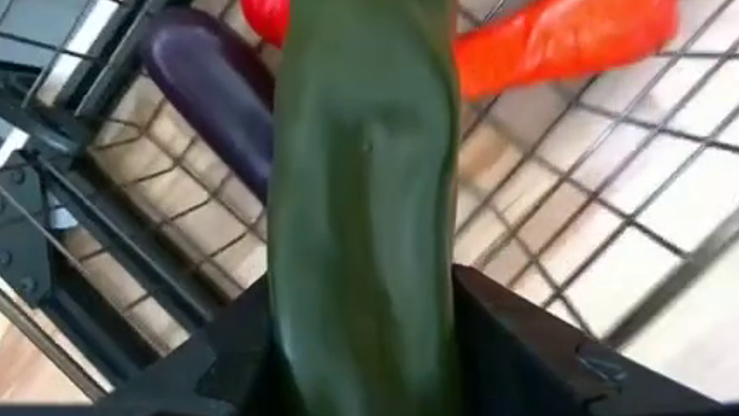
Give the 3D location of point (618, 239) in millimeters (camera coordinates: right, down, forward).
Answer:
(107, 13, 251)

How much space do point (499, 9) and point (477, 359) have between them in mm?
194

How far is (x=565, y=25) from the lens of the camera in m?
0.205

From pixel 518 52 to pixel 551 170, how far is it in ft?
0.204

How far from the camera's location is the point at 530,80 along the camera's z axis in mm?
216

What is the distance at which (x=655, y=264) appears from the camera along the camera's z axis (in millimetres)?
250

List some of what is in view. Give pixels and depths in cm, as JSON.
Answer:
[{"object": "long dark green vegetable", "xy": [366, 133], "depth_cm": 8.5}, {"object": "purple eggplant", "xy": [211, 80], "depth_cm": 22.9}, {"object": "carrot", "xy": [568, 21], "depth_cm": 20.4}]

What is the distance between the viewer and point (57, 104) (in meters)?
0.264

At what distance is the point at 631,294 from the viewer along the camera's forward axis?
0.831ft

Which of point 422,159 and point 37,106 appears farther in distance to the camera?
point 37,106

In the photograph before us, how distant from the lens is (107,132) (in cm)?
28.0

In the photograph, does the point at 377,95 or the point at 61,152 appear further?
the point at 61,152

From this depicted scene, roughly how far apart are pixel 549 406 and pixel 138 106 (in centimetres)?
26.3

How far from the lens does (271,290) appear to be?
0.265ft

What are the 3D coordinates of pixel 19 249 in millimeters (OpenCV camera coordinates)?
(-183, 22, 277)

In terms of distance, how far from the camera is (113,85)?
10.47 inches

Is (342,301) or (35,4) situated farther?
(35,4)

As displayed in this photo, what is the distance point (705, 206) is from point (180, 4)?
0.251m
